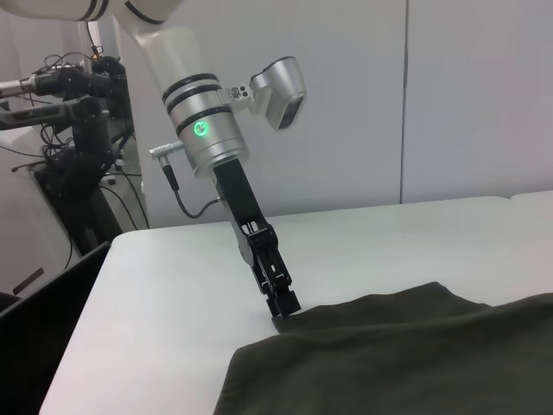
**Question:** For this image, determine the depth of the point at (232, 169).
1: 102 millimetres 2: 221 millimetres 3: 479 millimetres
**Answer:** 3: 479 millimetres

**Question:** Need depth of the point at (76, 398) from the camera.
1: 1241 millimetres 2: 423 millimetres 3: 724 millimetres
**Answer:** 2: 423 millimetres

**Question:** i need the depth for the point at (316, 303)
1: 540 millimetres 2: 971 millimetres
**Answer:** 1: 540 millimetres

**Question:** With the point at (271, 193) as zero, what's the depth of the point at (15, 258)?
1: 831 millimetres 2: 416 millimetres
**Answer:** 1: 831 millimetres

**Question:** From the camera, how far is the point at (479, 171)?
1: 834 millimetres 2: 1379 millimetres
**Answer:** 1: 834 millimetres

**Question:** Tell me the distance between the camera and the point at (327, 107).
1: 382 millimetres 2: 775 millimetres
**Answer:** 2: 775 millimetres

